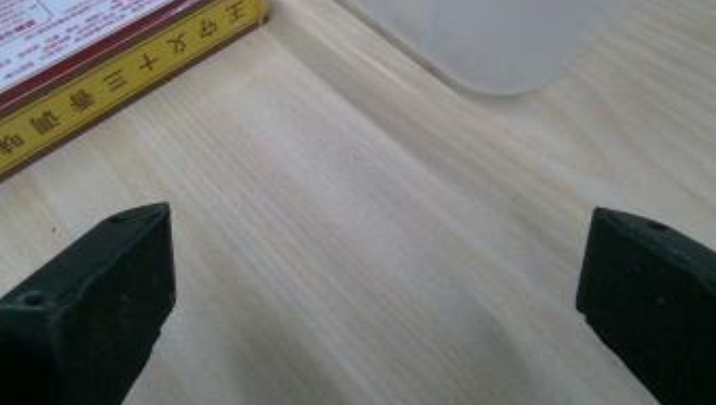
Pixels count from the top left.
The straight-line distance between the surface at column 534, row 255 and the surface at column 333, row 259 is fifty-six millimetres.
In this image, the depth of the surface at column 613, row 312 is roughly eighty-five millimetres.
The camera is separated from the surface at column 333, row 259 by one hundred twenty-seven millimetres.
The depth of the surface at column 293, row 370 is one hundred thirteen millimetres.
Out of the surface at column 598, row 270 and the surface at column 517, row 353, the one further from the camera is the surface at column 517, row 353.
